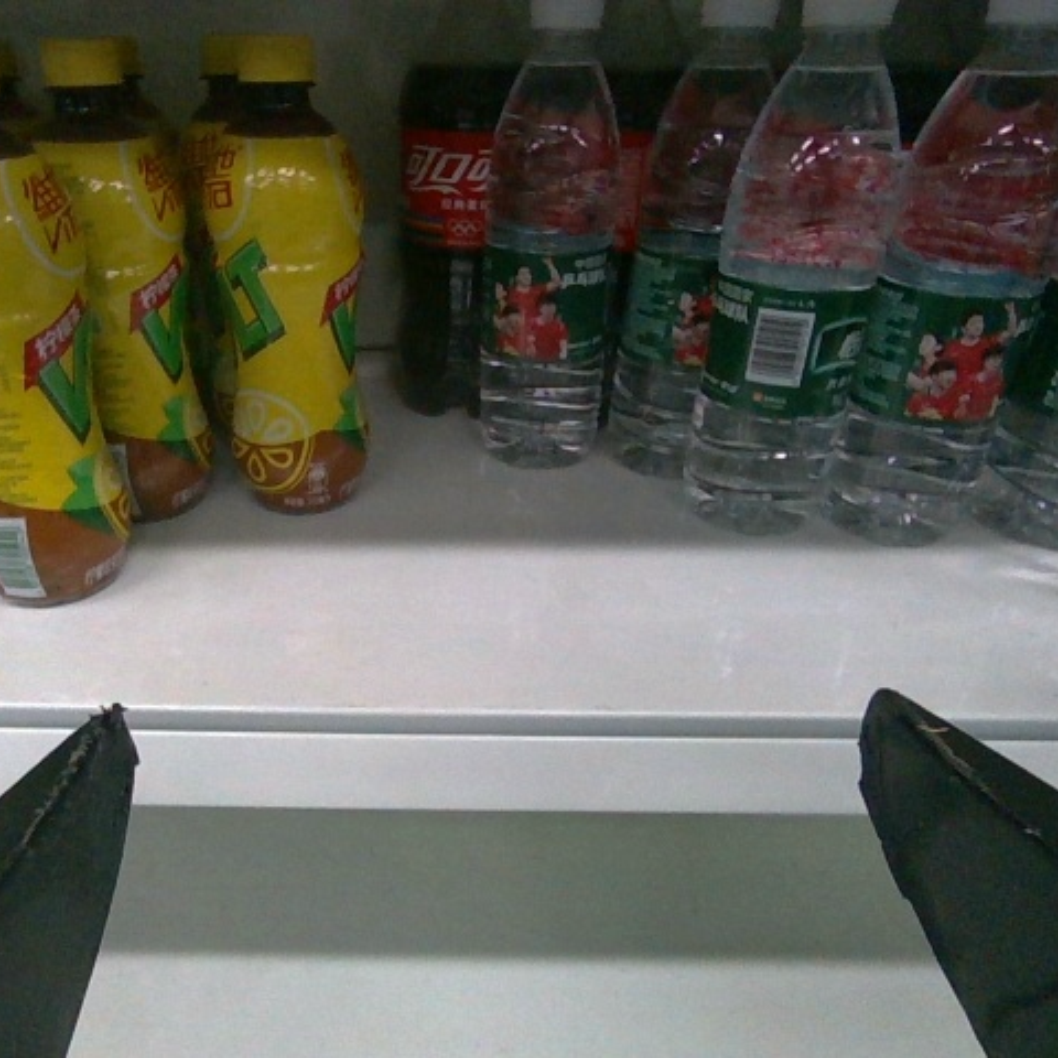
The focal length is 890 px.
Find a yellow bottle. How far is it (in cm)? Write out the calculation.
Location: (115, 170)
Opposite edges: (78, 41), (191, 506)
Span in the image = √((191 − 78)² + (506 − 41)²) = 479 px
Physical span ≈ 19.9 cm
Distance from the camera = focal length × physical span / span in the image = 890 × 19.9 / 479 = 37.0 cm
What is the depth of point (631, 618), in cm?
36.1
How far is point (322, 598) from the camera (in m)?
0.373
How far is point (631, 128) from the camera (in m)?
0.419
